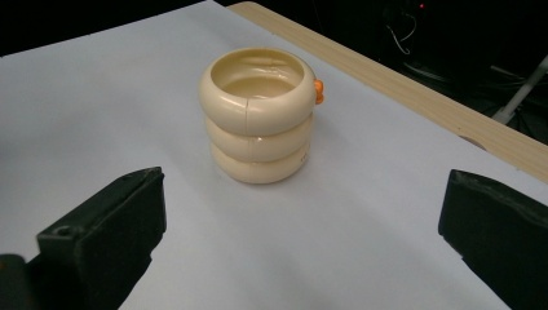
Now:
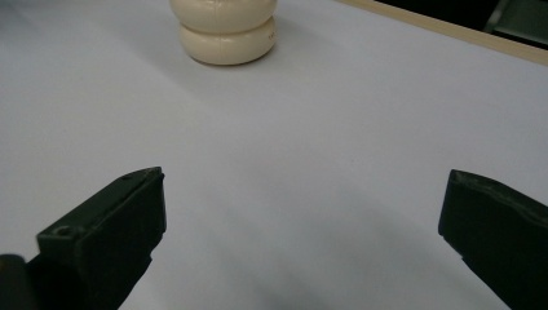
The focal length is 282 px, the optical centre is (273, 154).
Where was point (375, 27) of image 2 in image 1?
[414, 135]
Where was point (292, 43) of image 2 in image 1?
[325, 152]
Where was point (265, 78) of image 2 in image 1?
[293, 203]
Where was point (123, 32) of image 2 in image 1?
[160, 119]
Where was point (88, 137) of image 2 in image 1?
hidden
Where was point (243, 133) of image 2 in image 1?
[265, 284]
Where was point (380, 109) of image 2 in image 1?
[410, 265]
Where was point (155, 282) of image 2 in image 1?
out of view
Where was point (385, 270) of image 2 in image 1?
out of view
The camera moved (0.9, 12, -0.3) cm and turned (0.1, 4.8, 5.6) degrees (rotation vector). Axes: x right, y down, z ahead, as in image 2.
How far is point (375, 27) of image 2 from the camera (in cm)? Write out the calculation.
In image 1: (414, 135)
Lens distortion: small
Corrected for the turn = (414, 135) rotated by (-0.1, -4.8, -5.6) degrees = (383, 124)
Disparity in y = 124 − 27 = 97 px
Pixels from centre = 124 − 154 = -30 px
Depth = (focal length × move down − pixels from centre × move ahead) / disparity = (282 × 12 − (-30) × (-0.3)) / 97 = (3384 − 9) / 97 = 3375 / 97 = 34.8 cm
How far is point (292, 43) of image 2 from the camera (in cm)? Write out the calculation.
In image 1: (325, 152)
Lens distortion: small
Corrected for the turn = (325, 152) rotated by (-0.1, -4.8, -5.6) degrees = (301, 149)
Disparity in y = 149 − 43 = 106 px
Pixels from centre = 149 − 154 = -5 px
Depth = (focal length × move down − pixels from centre × move ahead) / disparity = (282 × 12 − (-5) × (-0.3)) / 106 = (3384 − 1.5) / 106 = 3382.5 / 106 = 31.9 cm
